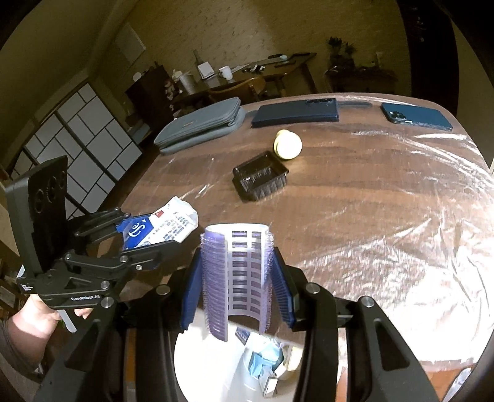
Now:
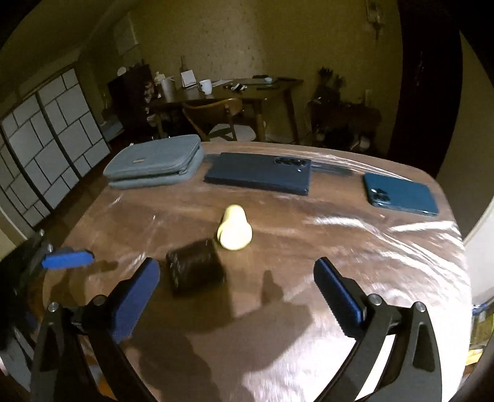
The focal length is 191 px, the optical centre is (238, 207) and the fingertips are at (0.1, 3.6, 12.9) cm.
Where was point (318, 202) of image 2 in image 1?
[349, 124]
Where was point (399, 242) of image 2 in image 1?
[422, 145]
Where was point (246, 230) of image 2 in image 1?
[297, 140]
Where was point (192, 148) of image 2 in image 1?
[235, 105]
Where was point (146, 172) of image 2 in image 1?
[197, 129]
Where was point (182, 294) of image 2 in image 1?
[251, 198]
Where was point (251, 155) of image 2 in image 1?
[285, 102]
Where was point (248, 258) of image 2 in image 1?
[302, 163]
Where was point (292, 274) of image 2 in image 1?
[341, 167]
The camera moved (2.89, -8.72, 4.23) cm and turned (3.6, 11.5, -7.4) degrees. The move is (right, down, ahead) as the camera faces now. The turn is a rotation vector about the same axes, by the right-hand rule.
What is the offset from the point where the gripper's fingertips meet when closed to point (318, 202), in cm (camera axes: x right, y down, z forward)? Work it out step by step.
Same point in image 1: (349, 124)
Lens distortion: too large to triangulate
Estimated depth ≈ 23.7 cm
Right of the camera ≈ 10.7 cm
Down from the camera ≈ -0.8 cm
From the fingertips = (right, down, depth) − fingertips = (10.7, -0.8, 23.7) − (0.1, 3.6, 12.9) = (10.6, -4.4, 10.8) cm
Between the fingers? no
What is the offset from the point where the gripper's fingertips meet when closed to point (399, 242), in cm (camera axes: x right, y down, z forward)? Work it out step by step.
Same point in image 1: (422, 145)
Lens distortion: too large to triangulate
Estimated depth ≈ 17.0 cm
Right of the camera ≈ 20.1 cm
Down from the camera ≈ 4.3 cm
From the fingertips = (right, down, depth) − fingertips = (20.1, 4.3, 17.0) − (0.1, 3.6, 12.9) = (20.0, 0.7, 4.1) cm
Between the fingers? no
